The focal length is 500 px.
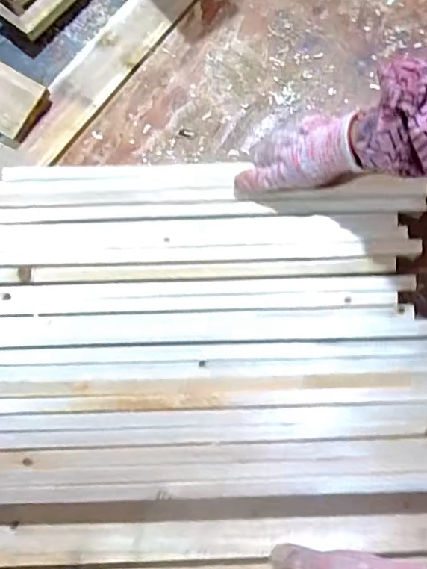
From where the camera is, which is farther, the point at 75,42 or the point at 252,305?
the point at 75,42

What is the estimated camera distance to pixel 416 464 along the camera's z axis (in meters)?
0.453

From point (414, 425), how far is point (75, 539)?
14.08 inches

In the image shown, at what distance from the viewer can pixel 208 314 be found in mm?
523

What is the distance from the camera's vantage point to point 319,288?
20.13 inches

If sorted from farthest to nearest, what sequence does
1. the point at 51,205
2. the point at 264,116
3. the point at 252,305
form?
the point at 264,116
the point at 51,205
the point at 252,305

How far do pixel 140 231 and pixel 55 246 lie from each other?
0.304 ft

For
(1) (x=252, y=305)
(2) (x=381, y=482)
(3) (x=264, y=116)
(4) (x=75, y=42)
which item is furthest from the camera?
(4) (x=75, y=42)

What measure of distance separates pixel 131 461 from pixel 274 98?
0.473m

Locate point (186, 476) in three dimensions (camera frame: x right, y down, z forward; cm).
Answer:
(-2.3, 18.4, 48.7)

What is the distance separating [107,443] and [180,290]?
16.5 centimetres

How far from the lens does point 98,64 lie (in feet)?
2.312

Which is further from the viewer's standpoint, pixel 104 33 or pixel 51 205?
pixel 104 33

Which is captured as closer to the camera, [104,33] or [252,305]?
[252,305]

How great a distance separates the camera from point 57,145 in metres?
0.685

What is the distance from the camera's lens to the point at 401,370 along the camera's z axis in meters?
0.477

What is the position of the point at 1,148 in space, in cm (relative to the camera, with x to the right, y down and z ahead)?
(-26.8, -17.6, 69.1)

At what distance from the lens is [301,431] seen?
48.2 centimetres

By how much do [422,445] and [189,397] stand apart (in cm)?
23.2

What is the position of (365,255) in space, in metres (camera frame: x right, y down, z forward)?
(0.162, -0.030, 0.507)

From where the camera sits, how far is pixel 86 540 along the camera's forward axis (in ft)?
1.732

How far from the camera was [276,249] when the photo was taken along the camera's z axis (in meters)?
0.524

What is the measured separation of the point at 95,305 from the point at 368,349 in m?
0.288
